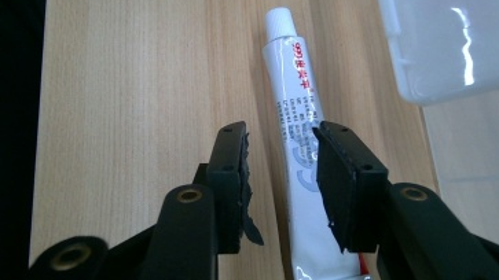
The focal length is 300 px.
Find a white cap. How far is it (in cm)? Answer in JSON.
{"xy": [279, 18], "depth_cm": 14.4}
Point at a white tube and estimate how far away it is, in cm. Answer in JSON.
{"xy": [326, 269], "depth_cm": 12.8}
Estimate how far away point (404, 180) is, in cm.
14.6
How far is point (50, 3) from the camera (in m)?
0.157
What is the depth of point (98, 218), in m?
0.134
